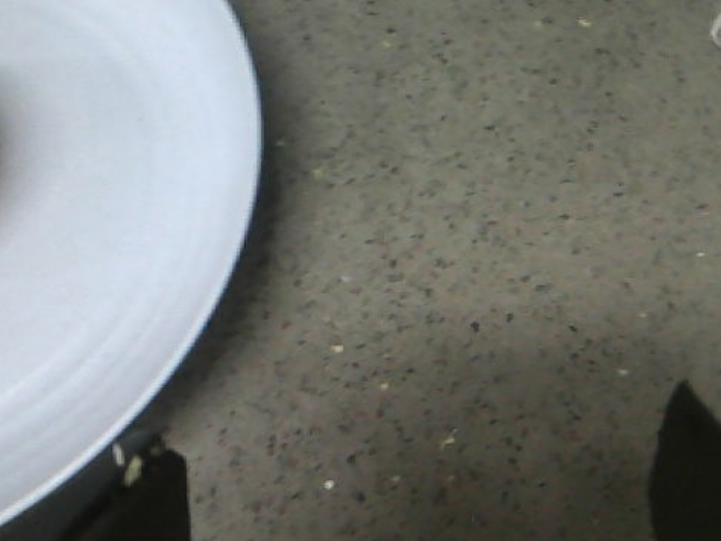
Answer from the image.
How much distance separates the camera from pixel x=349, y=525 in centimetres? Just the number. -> 21.2
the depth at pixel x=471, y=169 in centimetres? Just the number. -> 25.4
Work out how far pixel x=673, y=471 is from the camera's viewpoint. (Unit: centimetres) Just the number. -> 10.3
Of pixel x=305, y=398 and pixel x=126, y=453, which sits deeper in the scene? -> pixel x=305, y=398
